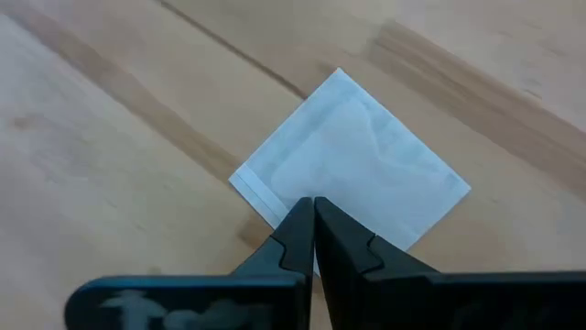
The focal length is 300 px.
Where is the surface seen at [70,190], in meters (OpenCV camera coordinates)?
(-0.078, 0.009, 0.104)

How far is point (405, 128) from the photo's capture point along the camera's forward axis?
0.093m

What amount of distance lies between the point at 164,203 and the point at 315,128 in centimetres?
5.6

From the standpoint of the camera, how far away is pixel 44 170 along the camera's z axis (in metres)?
0.106

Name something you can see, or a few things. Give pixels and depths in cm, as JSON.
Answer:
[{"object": "plain white square packet", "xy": [367, 157], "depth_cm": 9.5}]

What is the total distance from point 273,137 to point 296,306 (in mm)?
67

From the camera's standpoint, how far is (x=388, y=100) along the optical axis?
0.093 meters

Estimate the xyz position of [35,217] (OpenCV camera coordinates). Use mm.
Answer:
(-92, 19, 106)

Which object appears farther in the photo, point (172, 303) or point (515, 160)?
point (515, 160)

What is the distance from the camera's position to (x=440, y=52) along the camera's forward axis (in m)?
0.091

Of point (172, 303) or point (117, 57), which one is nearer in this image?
point (172, 303)

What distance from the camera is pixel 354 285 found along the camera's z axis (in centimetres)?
6.3

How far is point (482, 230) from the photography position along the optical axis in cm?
8.9

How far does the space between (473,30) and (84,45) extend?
131 mm

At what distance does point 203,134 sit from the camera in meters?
0.100

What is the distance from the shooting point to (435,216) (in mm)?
92

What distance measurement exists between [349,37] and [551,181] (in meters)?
0.075
